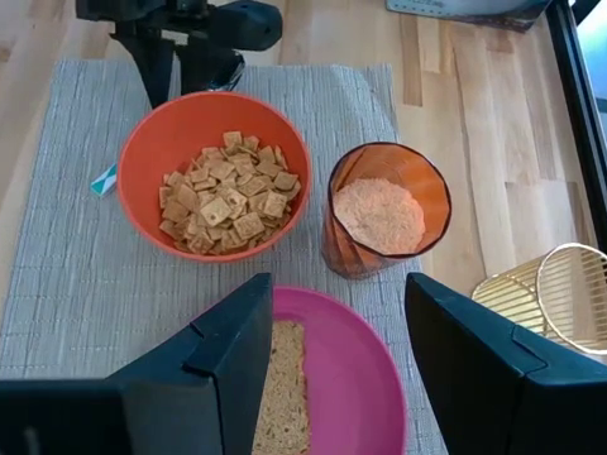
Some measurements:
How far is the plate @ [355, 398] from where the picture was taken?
About 13 inches.
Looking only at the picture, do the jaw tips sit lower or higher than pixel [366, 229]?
The jaw tips are lower in the picture.
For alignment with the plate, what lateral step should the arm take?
1 inch to the right.
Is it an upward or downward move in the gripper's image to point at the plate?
Down.
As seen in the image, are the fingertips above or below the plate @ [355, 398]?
In the image, the fingertips are above the plate @ [355, 398].
